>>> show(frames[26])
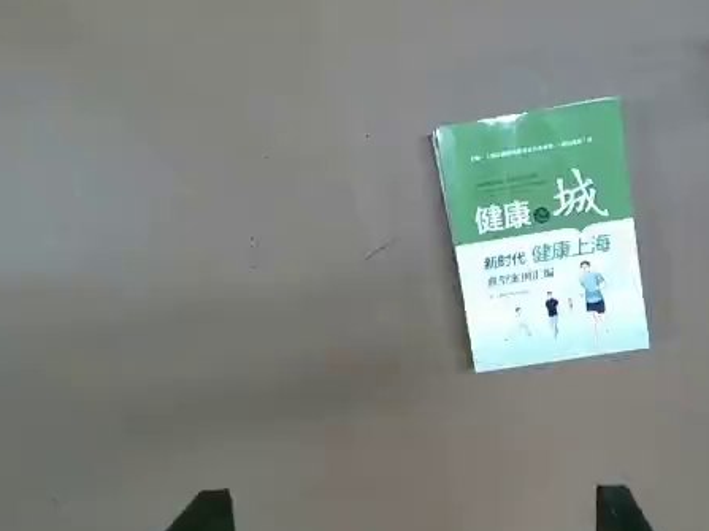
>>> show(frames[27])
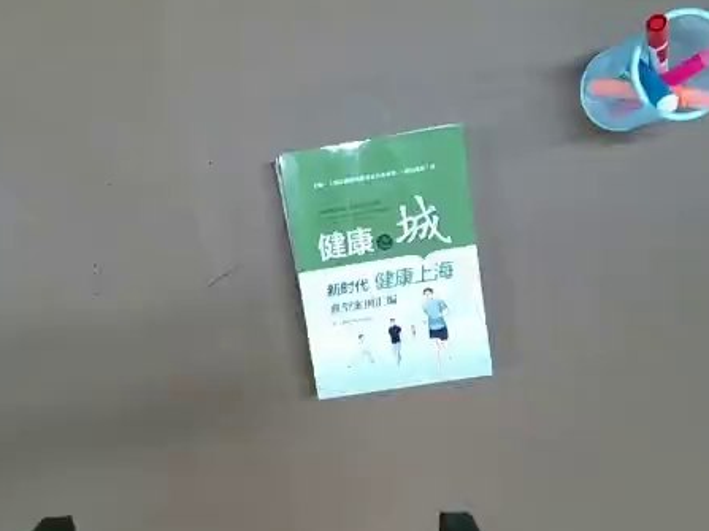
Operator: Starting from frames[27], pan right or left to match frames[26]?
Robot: left
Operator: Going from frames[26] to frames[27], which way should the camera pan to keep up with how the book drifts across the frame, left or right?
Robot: left
